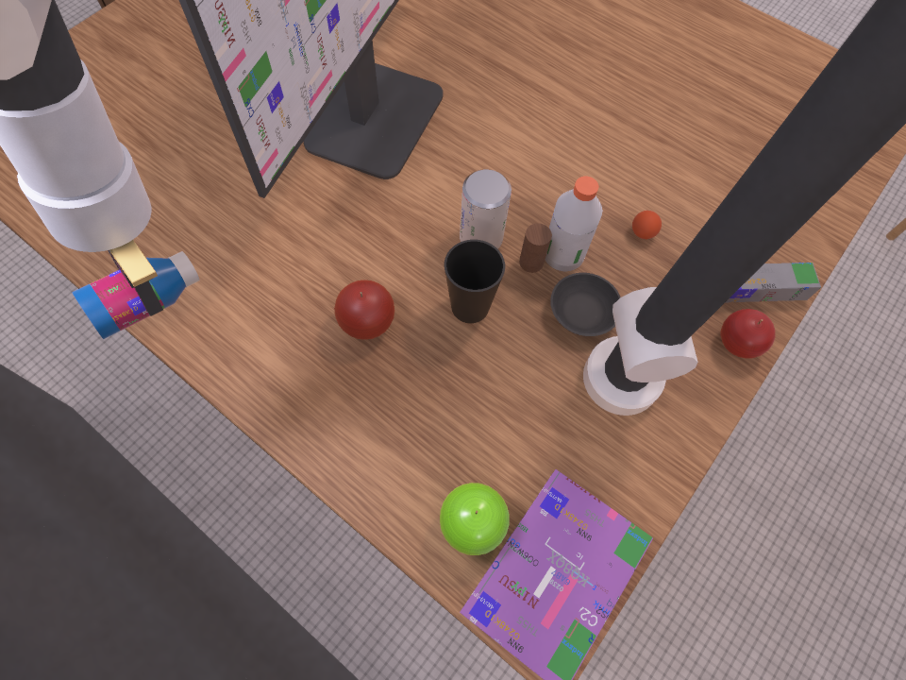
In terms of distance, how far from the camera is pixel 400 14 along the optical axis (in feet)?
3.777

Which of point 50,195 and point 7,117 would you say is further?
point 50,195

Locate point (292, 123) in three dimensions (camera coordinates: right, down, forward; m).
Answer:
(-0.202, -0.272, 0.783)

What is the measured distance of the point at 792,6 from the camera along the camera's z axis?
250.2cm

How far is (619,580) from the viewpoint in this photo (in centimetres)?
73.0

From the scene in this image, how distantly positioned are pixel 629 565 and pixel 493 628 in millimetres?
177

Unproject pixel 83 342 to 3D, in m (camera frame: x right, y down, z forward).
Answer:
(-1.074, 0.007, 1.811)

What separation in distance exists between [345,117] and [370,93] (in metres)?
0.061

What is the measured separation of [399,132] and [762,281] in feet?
1.969

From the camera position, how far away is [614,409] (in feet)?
2.688

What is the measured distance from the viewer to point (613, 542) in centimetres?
74.7

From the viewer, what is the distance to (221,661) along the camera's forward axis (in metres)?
0.786

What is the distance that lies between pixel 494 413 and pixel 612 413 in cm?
15.9

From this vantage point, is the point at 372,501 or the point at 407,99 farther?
the point at 407,99

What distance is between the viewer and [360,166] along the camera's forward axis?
98.8 cm

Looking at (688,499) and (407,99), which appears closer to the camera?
(688,499)

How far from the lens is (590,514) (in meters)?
0.760

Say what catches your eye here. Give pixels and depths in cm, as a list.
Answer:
- cup (473, 274): 87.3 cm
- bottle (574, 225): 82.7 cm
